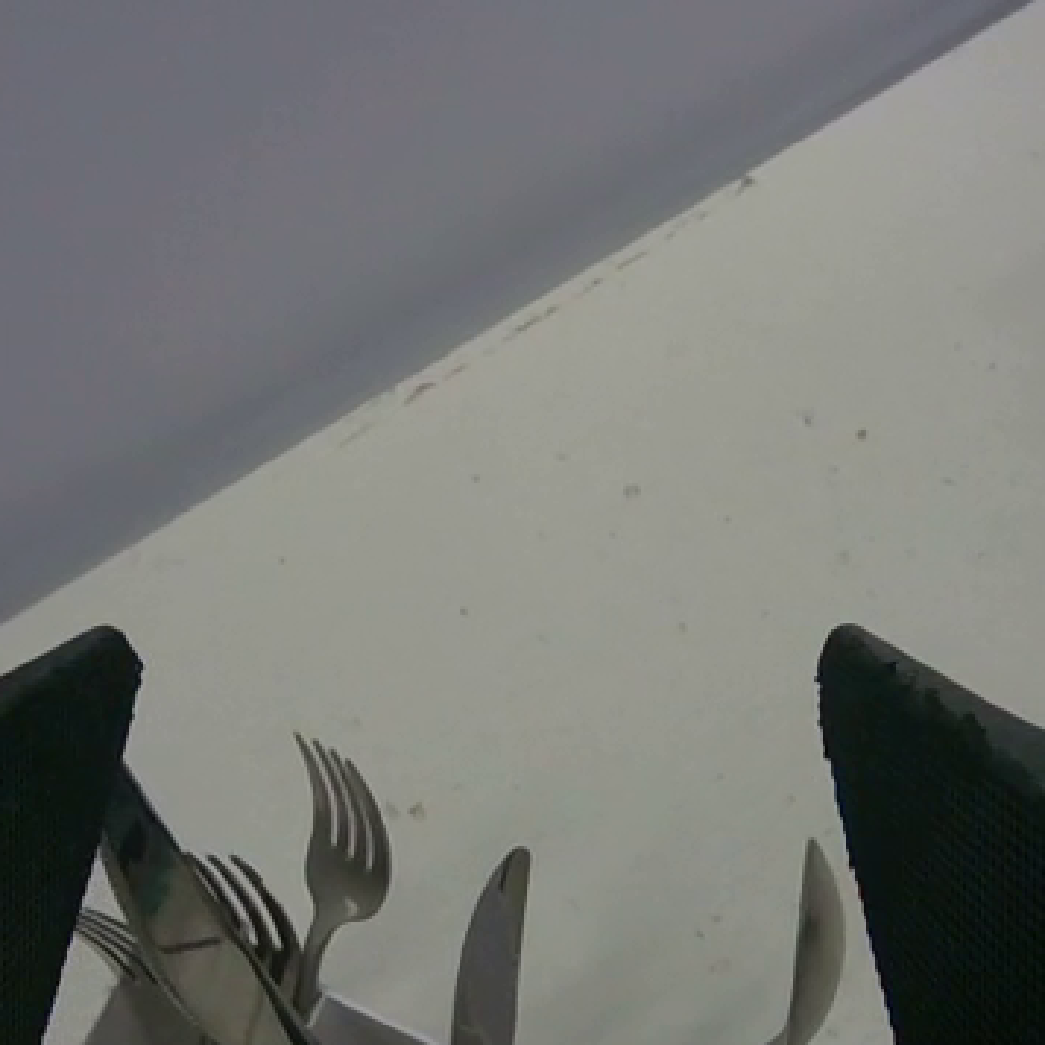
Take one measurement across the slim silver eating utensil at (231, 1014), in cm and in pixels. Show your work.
Real span: about 2.0 cm
Opposite edges: (206, 1033), (275, 984)
Span in pixels = sqrt((275 - 206)^2 + (1033 - 984)^2) = 85 px
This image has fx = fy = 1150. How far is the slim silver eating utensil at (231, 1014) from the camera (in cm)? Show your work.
Distance from the camera = focal length * real span / span in pixels = 1150 * 2.0 / 85 = 27.1 cm
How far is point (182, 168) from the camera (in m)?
0.56
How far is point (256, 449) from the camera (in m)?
0.65
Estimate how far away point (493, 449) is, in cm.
58.5
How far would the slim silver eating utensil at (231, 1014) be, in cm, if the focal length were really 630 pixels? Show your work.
Distance from the camera = focal length * real span / span in pixels = 630 * 2.0 / 85 = 14.8 cm
